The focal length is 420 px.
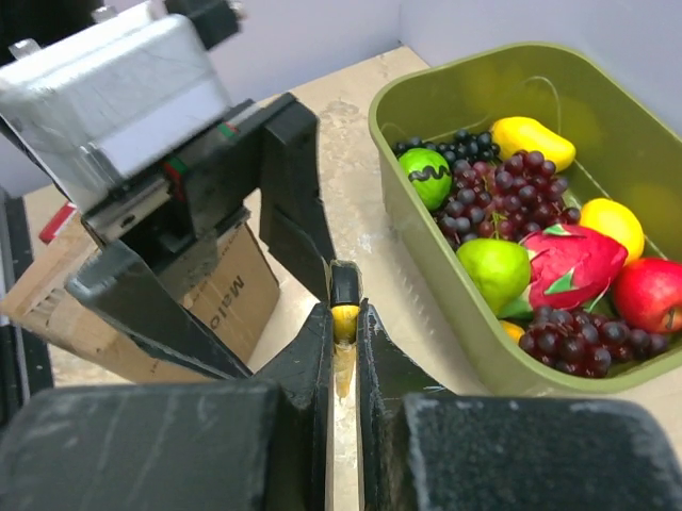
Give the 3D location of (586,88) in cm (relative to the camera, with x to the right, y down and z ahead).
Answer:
(28.0, -20.5, 49.0)

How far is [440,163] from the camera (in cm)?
49.6

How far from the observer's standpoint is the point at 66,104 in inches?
3.48

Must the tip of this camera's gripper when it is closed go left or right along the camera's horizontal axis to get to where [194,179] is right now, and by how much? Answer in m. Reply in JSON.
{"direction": "left", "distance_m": 0.054}

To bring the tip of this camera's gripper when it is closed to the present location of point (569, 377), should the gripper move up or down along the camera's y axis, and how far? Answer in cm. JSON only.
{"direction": "down", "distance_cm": 6.6}

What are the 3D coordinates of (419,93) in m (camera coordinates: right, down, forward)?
(0.083, -0.201, 0.497)

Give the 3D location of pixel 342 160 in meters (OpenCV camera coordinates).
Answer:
(-0.011, -0.157, 0.645)

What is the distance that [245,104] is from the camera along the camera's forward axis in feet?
0.553

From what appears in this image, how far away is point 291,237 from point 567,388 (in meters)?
0.232

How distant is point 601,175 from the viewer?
0.512 m

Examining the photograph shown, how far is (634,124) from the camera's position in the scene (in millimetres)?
450

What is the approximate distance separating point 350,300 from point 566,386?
0.241 meters

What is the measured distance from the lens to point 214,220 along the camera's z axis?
0.188 metres

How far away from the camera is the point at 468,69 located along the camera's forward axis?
1.632ft

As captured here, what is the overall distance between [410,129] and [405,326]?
24.9 centimetres

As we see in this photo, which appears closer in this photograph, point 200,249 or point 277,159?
point 277,159

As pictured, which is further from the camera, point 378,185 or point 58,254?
point 378,185

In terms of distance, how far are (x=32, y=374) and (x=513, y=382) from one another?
0.548 m

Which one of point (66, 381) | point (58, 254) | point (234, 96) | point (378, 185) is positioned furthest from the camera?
point (234, 96)

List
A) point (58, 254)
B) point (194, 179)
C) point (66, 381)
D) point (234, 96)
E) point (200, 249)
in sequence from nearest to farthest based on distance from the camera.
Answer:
point (194, 179) → point (200, 249) → point (58, 254) → point (66, 381) → point (234, 96)

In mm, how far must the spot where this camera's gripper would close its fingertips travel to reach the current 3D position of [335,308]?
15

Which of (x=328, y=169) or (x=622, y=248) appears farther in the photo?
(x=328, y=169)

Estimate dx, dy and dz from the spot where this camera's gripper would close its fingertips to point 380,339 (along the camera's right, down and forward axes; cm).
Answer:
(1.0, 0.3, -3.7)

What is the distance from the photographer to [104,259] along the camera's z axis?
0.431 ft

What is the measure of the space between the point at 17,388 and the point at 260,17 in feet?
2.004

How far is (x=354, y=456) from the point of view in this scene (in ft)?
1.433

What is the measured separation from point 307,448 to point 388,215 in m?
0.542
